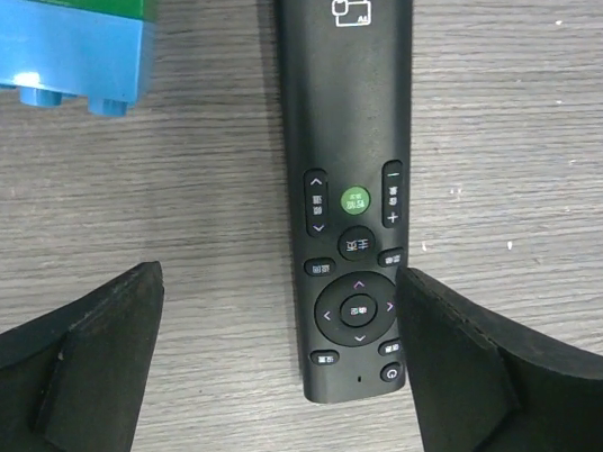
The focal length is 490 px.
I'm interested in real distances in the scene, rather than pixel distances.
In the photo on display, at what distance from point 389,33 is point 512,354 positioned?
0.302 ft

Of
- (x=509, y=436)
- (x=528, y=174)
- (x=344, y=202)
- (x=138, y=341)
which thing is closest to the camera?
(x=509, y=436)

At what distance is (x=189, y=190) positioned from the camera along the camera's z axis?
15.7 cm

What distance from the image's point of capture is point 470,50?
156 millimetres

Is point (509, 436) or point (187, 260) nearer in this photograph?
point (509, 436)

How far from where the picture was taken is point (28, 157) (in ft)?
0.473

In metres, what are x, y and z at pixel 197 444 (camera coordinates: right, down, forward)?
(-0.042, 0.088, 0.195)

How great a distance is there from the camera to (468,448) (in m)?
0.093

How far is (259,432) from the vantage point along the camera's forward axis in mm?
198

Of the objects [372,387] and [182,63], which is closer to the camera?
[182,63]

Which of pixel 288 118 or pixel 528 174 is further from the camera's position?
pixel 528 174

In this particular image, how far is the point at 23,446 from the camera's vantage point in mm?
71

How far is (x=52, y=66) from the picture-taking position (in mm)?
108

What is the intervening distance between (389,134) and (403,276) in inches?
1.65

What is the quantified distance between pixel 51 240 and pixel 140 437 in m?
0.088

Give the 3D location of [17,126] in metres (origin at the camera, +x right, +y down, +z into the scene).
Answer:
(-0.084, -0.030, 0.140)

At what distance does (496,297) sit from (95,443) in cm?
15.4

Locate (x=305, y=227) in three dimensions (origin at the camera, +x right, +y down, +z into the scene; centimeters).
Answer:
(0.1, 0.0, 15.2)

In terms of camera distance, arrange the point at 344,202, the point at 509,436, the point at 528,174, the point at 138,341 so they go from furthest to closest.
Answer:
the point at 528,174
the point at 344,202
the point at 138,341
the point at 509,436

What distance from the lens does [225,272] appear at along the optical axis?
0.556ft

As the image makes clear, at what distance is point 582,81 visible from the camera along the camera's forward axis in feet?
0.548

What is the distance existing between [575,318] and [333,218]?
0.125 meters
